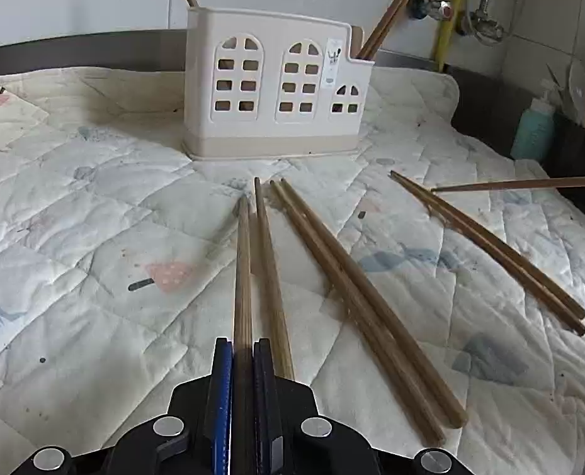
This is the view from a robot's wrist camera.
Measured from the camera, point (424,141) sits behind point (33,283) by 351 mm.
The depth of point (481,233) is 307 mm.
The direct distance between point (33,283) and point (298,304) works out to 150 mm.
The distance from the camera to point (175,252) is 227 mm.
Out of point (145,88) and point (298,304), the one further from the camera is point (145,88).
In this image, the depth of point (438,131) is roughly 595 mm.
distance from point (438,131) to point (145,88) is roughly 452 mm
